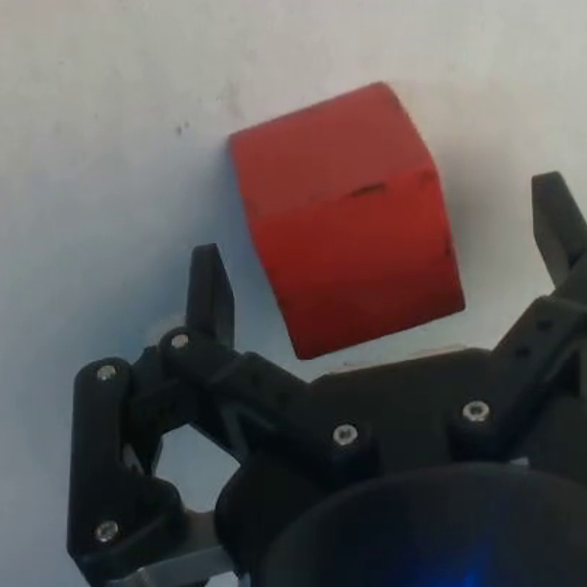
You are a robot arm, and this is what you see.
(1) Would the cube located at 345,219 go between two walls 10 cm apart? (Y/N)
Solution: Y
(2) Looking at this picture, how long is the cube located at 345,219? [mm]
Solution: 67 mm
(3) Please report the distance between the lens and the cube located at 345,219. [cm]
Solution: 21.7 cm
